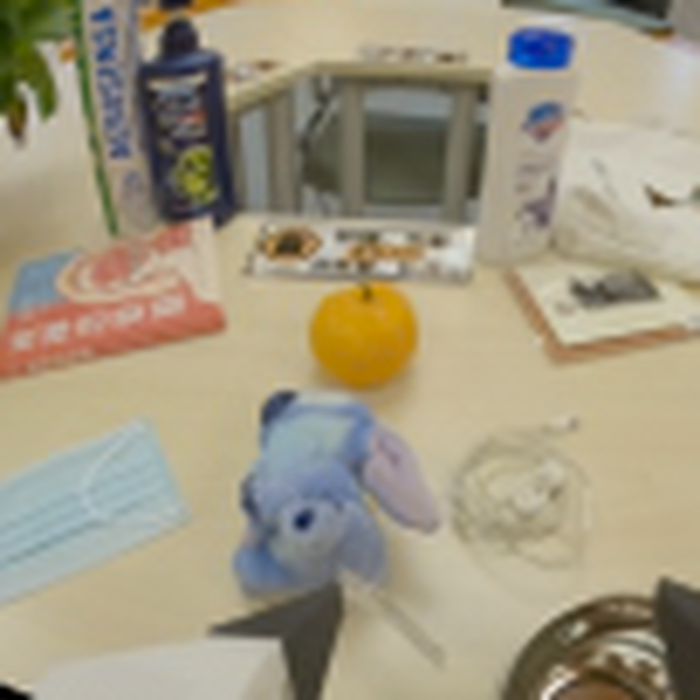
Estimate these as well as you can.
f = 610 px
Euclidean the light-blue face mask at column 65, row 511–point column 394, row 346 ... 24.4 cm
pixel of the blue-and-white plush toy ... column 319, row 490
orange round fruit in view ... 1
